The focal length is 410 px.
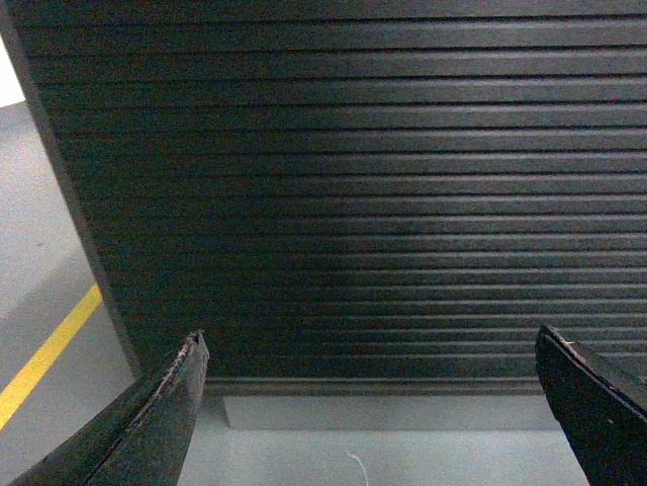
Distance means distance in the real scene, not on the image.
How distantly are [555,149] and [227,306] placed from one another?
1.291ft

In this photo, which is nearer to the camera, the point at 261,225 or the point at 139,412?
the point at 139,412

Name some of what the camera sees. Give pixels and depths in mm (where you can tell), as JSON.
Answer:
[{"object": "thin pale thread", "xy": [365, 474]}, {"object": "grey floor", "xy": [304, 461], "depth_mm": 623}, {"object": "checkout", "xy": [344, 193], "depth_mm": 415}, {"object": "grey plinth", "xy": [384, 411]}]

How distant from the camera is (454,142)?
0.390 metres

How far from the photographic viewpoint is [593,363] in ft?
0.261

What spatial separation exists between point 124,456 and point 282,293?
0.419 metres

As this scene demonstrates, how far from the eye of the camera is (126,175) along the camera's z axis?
410 mm

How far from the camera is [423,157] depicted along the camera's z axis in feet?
1.301

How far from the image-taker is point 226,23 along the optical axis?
0.338 metres

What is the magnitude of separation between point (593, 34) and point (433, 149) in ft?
0.519

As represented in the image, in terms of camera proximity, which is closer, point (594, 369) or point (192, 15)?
point (594, 369)

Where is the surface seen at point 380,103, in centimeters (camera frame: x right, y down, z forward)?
(4.3, -13.5, 37.4)

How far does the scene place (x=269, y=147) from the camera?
0.394m

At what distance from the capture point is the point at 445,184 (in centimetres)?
40.9

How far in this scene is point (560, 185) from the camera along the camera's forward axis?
0.409m

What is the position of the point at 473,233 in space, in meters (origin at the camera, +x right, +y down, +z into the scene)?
(0.151, -0.019, 0.439)

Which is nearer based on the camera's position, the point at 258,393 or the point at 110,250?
the point at 110,250

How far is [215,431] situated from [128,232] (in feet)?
1.308
